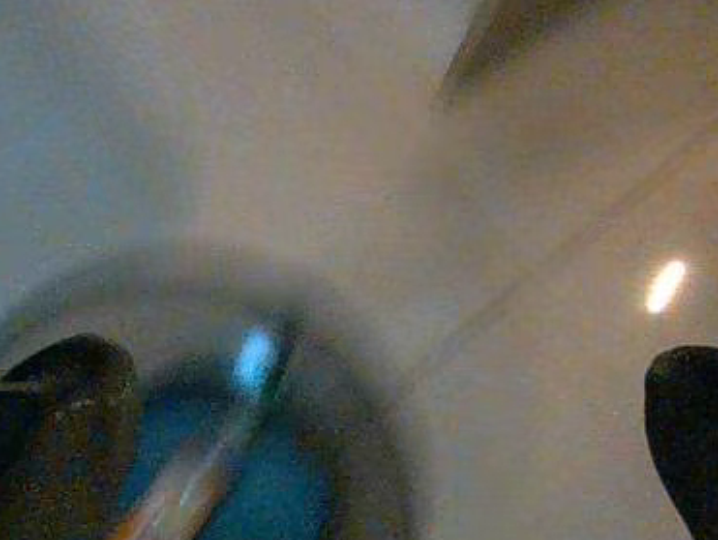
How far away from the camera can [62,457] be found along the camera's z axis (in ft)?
0.247

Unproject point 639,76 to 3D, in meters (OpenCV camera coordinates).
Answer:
(0.289, -0.199, 0.828)

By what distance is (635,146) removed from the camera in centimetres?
80.6

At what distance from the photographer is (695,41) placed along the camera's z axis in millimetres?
849

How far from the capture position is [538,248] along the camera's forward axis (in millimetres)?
751

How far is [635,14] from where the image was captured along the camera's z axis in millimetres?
848

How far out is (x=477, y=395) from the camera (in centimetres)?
68.3

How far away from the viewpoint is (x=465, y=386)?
684mm

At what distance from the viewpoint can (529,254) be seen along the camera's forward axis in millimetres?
746

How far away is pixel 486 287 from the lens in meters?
0.725

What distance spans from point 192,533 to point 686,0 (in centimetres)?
73.3

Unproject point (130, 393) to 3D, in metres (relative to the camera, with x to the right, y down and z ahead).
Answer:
(-0.029, 0.016, 0.099)

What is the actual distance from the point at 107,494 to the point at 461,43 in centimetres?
69.4

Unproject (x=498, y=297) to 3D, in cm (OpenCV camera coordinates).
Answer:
(12.7, 2.6, 72.4)
